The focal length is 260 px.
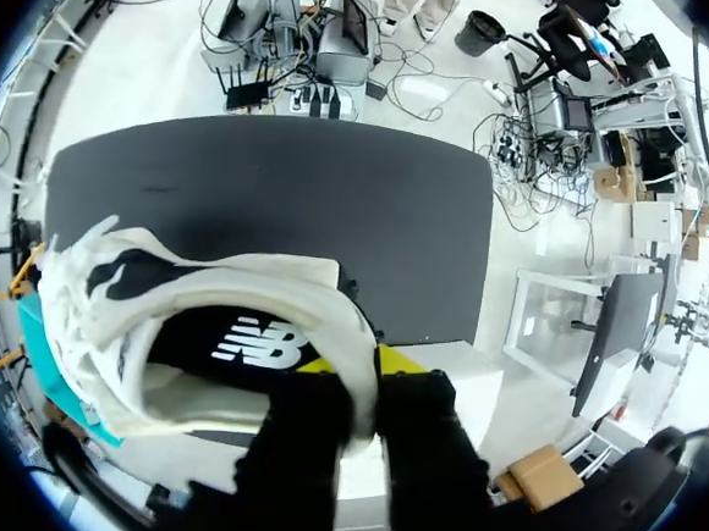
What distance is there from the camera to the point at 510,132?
123.2 centimetres

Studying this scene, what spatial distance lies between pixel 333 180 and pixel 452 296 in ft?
1.014

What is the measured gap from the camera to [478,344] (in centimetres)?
140.7

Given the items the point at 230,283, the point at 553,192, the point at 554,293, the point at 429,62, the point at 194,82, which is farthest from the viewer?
the point at 554,293

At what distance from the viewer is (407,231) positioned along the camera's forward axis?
44.2cm

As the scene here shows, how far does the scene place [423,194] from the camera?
439mm

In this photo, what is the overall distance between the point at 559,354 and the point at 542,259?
85.3 cm

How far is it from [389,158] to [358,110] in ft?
2.569

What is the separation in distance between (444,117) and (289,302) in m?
1.452

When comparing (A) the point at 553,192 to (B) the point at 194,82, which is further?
(A) the point at 553,192

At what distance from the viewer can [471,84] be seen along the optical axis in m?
1.171

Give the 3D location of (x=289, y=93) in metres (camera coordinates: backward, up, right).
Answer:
(-0.948, 0.774, -0.301)

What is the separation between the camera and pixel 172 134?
13.94 inches

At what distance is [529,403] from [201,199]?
8.431 feet

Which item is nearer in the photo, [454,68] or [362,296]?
[362,296]

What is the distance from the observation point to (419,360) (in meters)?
0.388

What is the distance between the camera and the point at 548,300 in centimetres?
143.3

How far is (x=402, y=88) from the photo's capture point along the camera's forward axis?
112.6cm

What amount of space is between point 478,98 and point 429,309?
144.8 centimetres

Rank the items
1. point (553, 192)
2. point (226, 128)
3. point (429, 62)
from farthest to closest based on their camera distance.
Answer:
point (553, 192) → point (429, 62) → point (226, 128)

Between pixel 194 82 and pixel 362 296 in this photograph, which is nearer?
pixel 362 296

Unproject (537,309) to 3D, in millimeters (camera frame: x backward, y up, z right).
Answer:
(-1421, -315, 1244)

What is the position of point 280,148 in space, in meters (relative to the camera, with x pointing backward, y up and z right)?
(-0.393, 0.198, -0.127)
